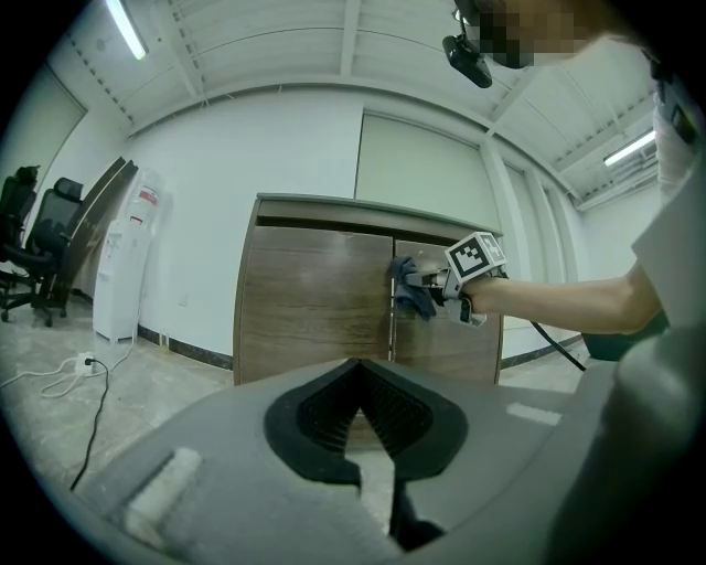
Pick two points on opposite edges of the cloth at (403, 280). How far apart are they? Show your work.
Physical size ≈ 15.1 cm
Opposite edges: (393, 259), (421, 317)
Size in the image = √((421 − 393)² + (317 − 259)²) = 64 px
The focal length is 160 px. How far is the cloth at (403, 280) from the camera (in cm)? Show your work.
Depth = focal length × physical size / size in the image = 160 × 15.1 / 64 = 37.8 cm
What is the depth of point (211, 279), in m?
0.825
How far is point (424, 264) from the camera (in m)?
0.411
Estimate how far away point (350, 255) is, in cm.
39.1
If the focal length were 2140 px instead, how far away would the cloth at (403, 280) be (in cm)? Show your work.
Depth = focal length × physical size / size in the image = 2140 × 15.1 / 64 = 504.9 cm
